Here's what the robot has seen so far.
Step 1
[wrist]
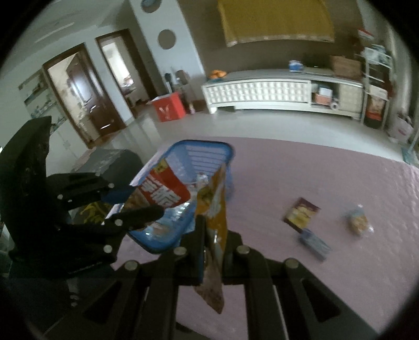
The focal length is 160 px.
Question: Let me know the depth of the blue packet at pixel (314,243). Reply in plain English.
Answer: The blue packet at pixel (314,243) sits about 0.239 m away.

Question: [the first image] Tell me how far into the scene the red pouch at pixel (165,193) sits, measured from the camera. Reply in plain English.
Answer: Maybe 0.179 m.

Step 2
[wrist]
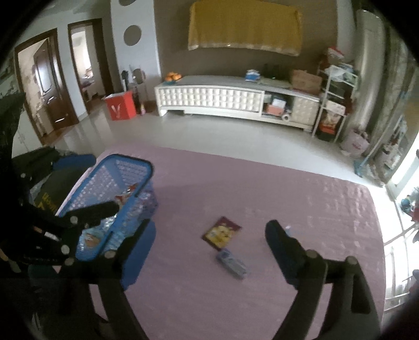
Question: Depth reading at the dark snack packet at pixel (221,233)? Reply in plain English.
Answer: 0.345 m, roughly.

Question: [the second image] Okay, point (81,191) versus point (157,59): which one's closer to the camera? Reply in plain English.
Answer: Point (81,191) is closest.

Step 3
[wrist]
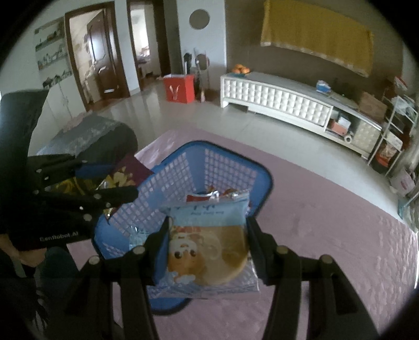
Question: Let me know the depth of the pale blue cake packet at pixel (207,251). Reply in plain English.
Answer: The camera is 0.094 m from the pale blue cake packet at pixel (207,251).

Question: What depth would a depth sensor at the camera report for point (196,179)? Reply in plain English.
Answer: Estimated at 0.356 m.

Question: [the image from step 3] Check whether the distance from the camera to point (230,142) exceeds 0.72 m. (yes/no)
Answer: no

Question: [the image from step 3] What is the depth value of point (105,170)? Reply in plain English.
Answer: I'd estimate 0.165 m.

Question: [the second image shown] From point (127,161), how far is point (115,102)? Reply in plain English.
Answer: About 1.777 m.

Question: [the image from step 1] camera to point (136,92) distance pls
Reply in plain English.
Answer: 3.383 m or so.

